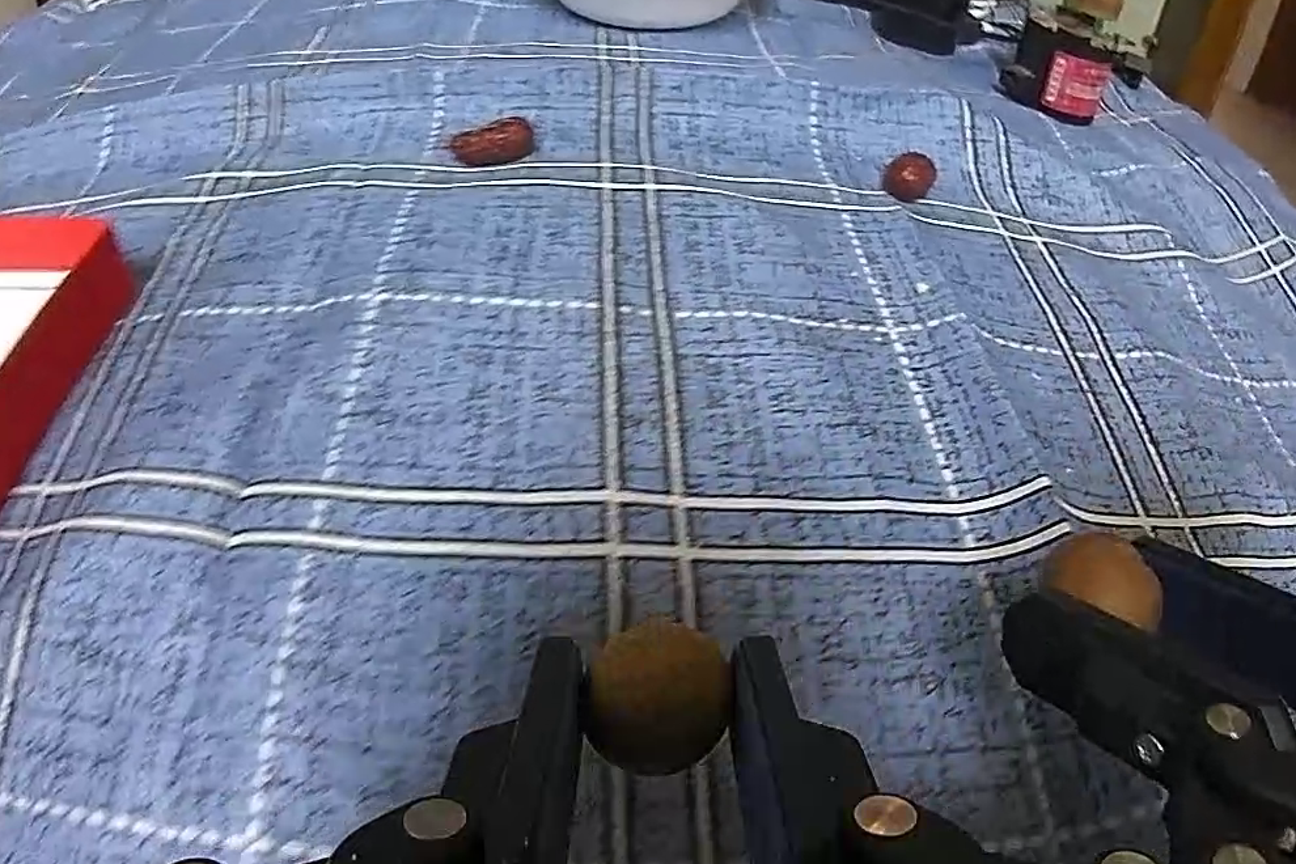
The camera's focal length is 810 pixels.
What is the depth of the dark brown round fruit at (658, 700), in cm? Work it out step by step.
Real size: about 2.2 cm
Endpoints: (658, 618), (658, 774)
Size in pixels = 774 - 618 = 156 px
Depth = focal length * real size / size in pixels = 810 * 2.2 / 156 = 11.4 cm
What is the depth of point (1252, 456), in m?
0.21
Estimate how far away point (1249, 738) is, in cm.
7.6
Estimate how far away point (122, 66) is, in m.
0.35
